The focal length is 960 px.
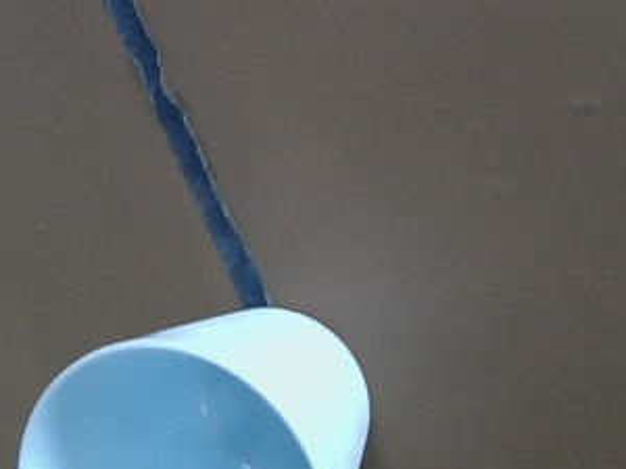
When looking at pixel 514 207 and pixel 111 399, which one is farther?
pixel 514 207

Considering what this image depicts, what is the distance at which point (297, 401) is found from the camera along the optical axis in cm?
21.5

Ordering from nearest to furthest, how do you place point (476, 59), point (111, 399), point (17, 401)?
1. point (111, 399)
2. point (476, 59)
3. point (17, 401)

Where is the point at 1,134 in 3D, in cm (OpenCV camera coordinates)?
(-10.2, -3.3, 30.8)

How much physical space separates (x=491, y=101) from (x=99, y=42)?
0.391 ft

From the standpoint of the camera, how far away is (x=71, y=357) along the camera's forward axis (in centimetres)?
31.2

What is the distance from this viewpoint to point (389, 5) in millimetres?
269

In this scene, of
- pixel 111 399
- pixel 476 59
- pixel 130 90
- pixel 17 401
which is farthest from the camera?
pixel 17 401

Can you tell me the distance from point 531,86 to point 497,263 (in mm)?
48

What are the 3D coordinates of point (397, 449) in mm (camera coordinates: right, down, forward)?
(24, 62, 285)

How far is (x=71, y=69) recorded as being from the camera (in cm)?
29.7

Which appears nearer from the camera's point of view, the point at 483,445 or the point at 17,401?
the point at 483,445

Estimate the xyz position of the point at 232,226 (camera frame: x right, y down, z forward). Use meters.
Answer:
(-0.024, -0.003, 0.290)

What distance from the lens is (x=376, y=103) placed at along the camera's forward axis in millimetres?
273

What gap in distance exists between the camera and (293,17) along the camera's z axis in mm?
276

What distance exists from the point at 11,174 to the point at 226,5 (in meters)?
0.092

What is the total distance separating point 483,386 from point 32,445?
125 millimetres

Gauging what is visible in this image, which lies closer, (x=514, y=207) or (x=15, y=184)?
(x=514, y=207)

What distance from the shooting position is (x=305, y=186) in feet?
0.926

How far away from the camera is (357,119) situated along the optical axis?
0.275 meters

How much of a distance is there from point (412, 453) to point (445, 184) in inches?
3.09

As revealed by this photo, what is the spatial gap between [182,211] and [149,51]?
0.050 meters

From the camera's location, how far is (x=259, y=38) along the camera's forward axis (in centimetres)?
28.0
